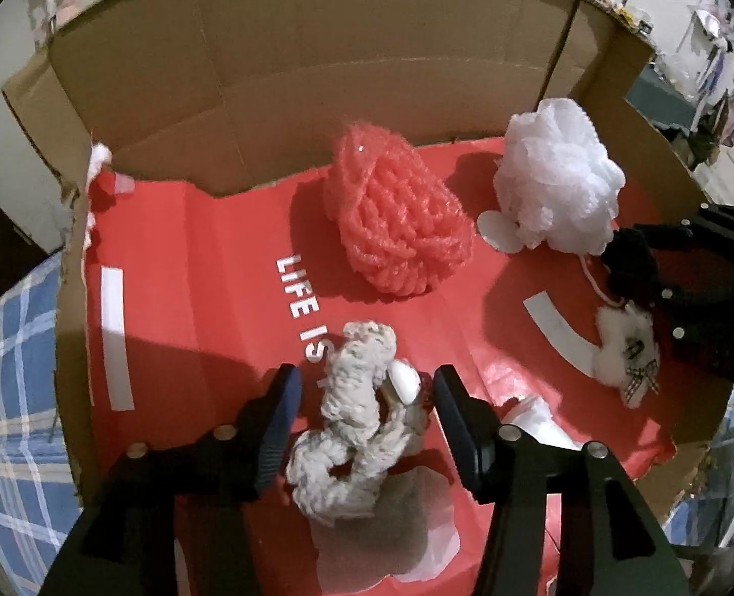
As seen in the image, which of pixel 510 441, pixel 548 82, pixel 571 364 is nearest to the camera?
pixel 510 441

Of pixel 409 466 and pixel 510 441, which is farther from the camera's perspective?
pixel 409 466

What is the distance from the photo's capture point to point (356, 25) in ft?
0.326

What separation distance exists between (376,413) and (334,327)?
50 mm

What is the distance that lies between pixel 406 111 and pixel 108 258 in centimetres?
17.3

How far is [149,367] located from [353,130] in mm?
126

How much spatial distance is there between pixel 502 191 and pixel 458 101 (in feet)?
0.221

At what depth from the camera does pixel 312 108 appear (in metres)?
0.136

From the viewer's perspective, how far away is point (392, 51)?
0.385 feet

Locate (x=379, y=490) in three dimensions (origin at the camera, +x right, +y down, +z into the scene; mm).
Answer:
(5, 71, 99)

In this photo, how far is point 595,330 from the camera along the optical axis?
144mm

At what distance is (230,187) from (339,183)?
84mm

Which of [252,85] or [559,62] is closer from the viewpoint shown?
[252,85]

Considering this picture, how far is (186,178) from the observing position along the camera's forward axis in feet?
0.454

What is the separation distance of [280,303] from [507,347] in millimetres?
110

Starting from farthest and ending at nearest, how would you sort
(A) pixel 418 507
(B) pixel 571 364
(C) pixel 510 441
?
1. (B) pixel 571 364
2. (A) pixel 418 507
3. (C) pixel 510 441

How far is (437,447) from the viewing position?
11.8 cm

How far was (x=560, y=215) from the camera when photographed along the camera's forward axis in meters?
0.128

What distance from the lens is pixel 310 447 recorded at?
101 millimetres

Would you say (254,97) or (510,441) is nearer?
(510,441)

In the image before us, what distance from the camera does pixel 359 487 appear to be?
9.5cm

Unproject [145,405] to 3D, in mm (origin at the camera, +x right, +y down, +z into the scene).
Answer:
(-81, 40, 88)

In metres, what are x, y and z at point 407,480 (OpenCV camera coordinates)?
(0.016, 0.072, 0.107)
